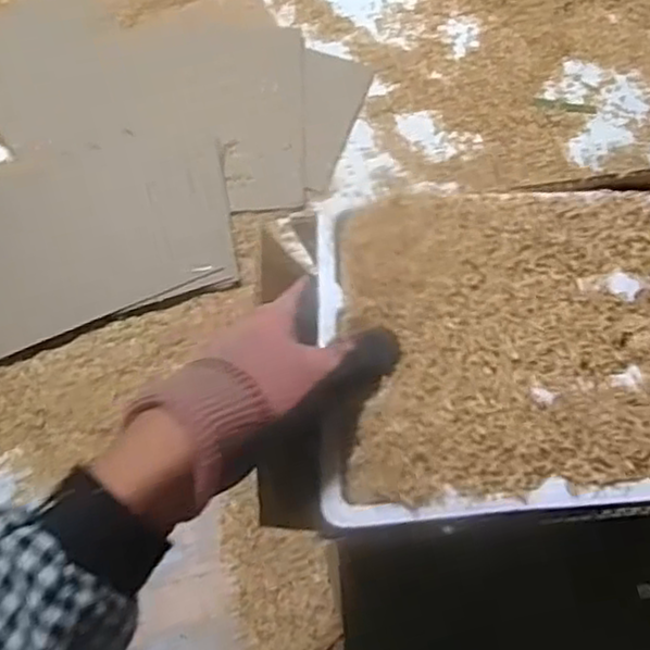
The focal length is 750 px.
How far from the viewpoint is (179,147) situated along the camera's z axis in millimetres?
831

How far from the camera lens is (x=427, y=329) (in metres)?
0.414

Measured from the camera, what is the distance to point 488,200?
438 millimetres

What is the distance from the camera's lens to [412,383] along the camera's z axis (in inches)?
16.10

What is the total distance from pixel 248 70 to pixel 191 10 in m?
0.118

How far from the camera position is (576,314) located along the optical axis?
419mm

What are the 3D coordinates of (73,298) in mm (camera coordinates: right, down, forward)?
(-246, -34, 791)

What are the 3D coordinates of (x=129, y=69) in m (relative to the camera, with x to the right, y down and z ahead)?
(-0.224, -0.304, 0.880)

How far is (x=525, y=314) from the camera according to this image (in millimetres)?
418

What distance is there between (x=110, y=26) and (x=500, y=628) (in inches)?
30.43

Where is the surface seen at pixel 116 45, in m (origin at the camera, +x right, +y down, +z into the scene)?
(-0.243, -0.338, 0.894)

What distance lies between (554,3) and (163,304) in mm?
571

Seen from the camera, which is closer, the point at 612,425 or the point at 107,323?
the point at 612,425

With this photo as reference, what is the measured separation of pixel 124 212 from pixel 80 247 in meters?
0.055

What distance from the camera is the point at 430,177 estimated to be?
0.799 meters

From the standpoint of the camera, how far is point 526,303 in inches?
16.53

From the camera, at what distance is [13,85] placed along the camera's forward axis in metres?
0.891

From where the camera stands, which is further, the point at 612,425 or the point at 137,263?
the point at 137,263

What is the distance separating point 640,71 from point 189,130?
1.711ft

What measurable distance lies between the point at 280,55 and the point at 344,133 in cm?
13.3
